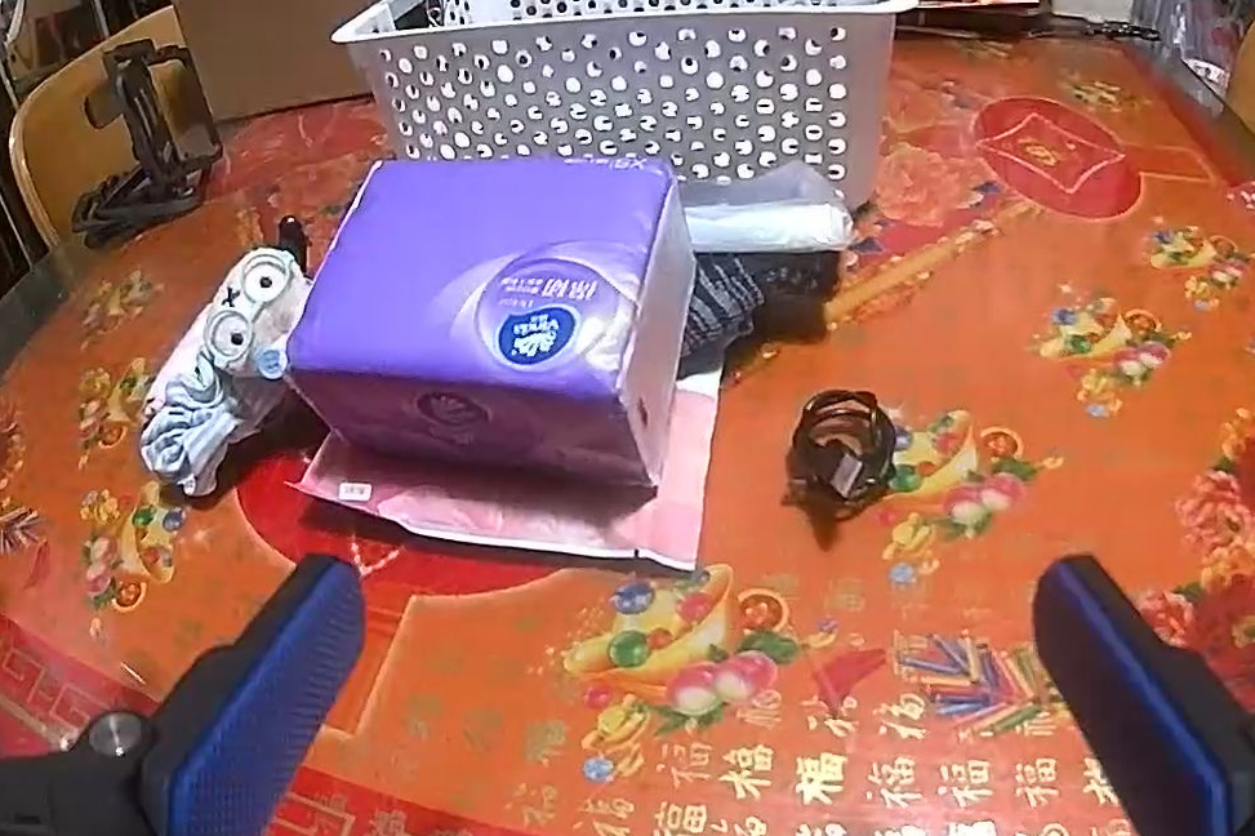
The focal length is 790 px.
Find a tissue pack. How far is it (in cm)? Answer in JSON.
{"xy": [497, 311], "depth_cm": 23.1}
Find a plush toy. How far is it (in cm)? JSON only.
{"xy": [217, 387], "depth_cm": 28.3}
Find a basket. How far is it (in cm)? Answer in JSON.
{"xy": [733, 56], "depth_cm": 35.1}
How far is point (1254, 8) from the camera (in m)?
0.750
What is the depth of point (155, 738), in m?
0.061
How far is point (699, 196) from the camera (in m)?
0.341
